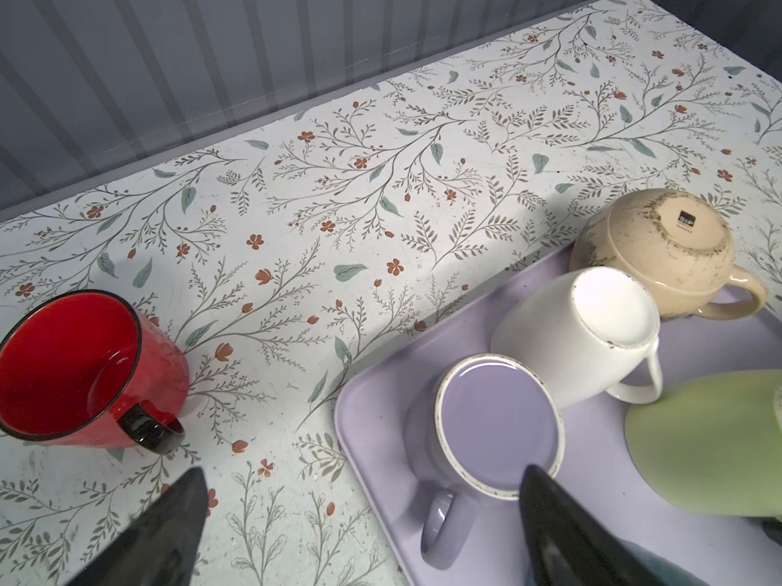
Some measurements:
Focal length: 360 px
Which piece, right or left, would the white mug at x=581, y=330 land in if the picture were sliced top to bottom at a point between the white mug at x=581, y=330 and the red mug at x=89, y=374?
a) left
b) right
b)
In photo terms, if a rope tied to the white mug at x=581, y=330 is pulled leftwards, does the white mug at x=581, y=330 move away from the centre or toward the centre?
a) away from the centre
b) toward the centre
b)
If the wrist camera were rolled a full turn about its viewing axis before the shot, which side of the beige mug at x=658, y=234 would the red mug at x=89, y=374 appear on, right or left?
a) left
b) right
a)
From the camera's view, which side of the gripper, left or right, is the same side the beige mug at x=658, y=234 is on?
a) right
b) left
a)
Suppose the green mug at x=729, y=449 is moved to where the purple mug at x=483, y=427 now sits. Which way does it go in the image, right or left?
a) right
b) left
b)
